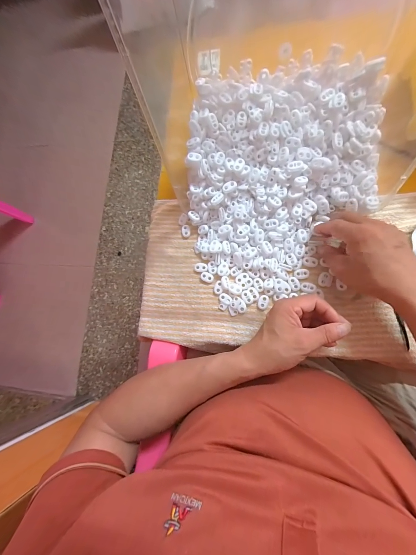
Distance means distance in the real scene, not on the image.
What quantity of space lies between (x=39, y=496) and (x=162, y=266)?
311 mm

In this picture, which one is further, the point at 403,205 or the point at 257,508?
the point at 403,205

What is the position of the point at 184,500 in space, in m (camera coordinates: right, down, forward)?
(-0.020, 0.192, 0.203)

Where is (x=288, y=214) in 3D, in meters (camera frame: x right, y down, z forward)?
(0.122, -0.095, 0.360)

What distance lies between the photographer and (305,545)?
0.590 feet

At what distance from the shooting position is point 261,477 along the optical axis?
220 mm

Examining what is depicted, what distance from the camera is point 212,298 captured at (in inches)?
15.19

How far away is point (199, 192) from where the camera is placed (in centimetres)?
37.0

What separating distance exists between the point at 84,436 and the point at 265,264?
0.338 m

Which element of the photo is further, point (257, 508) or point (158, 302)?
point (158, 302)

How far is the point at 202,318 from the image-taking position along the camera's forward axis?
381 millimetres

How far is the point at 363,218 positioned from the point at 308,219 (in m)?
0.080

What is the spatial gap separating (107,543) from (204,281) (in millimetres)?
295

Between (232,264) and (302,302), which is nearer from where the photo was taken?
(302,302)

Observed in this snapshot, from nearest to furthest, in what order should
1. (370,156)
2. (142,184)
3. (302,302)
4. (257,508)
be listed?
(257,508), (302,302), (370,156), (142,184)

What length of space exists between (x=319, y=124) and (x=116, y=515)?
0.490 meters

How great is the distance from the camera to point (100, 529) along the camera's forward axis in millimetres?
187

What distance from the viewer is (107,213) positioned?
1.057m

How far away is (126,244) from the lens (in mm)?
1012

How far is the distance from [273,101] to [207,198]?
0.156 m

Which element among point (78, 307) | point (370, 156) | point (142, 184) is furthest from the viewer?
point (78, 307)

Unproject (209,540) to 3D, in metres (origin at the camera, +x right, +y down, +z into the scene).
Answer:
(0.001, 0.200, 0.179)

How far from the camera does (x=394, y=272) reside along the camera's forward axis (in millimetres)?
261
